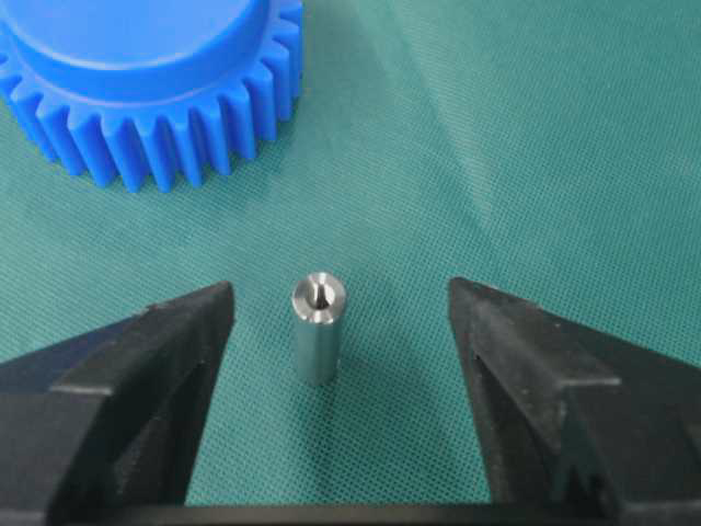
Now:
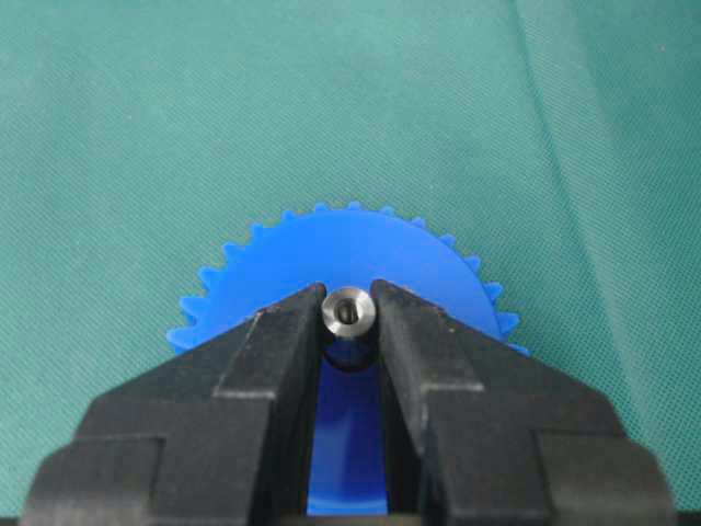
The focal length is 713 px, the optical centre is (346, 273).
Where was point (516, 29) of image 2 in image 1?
out of view
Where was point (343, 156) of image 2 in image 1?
out of view
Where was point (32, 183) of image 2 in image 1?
out of view
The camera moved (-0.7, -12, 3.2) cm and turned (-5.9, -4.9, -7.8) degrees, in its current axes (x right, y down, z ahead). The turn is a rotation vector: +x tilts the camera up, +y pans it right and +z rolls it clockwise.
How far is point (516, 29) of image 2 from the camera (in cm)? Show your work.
Match in image 1: out of view, so can't triangulate
Depth by eye ≈ 24.3 cm
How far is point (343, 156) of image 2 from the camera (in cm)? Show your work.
Match in image 1: out of view, so can't triangulate
Depth by eye ≈ 22.4 cm
